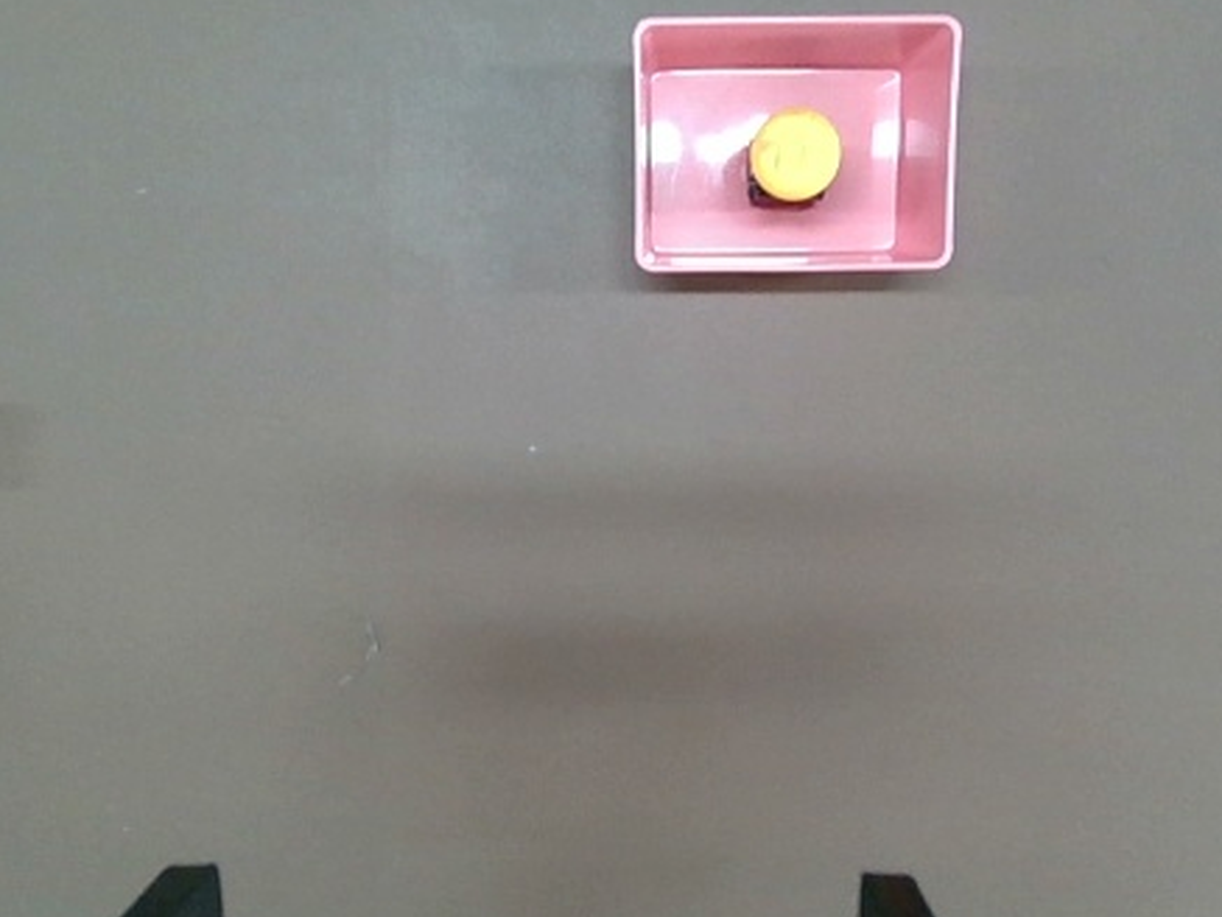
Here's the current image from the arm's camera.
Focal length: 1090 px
(1) If the pink bin at (879, 71) and the yellow button at (798, 141) were each packed in a box cut exactly to size, which box would the pink bin at (879, 71) go into, the smaller box or the bigger box?
Solution: the bigger box
(2) Compared with the spot now at the image centre, does the pink bin at (879, 71) slip out of the picture earlier or later when the camera turns left?
Solution: earlier
(3) If the camera swivels sideways, in which direction, right or left, is the pink bin at (879, 71) lost before it is ever centred?
Solution: left
(4) Suppose the pink bin at (879, 71) gets the label 'smaller item' and the yellow button at (798, 141) gets 'larger item'. Is that labeling mistaken?
Solution: yes
